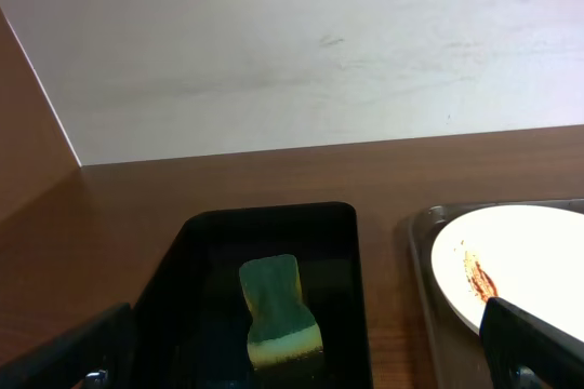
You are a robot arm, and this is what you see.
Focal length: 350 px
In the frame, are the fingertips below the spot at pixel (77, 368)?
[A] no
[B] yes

[A]

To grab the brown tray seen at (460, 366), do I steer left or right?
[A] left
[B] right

[B]

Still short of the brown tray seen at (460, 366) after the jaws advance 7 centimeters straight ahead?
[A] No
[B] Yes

[B]

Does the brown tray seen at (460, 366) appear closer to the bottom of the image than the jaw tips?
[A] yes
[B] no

[A]

